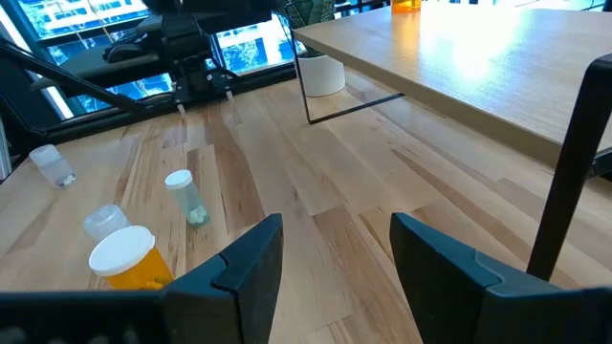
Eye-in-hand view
What is the distance that the fingertips are from the white cap at (124, 247)? -> 20.4 centimeters
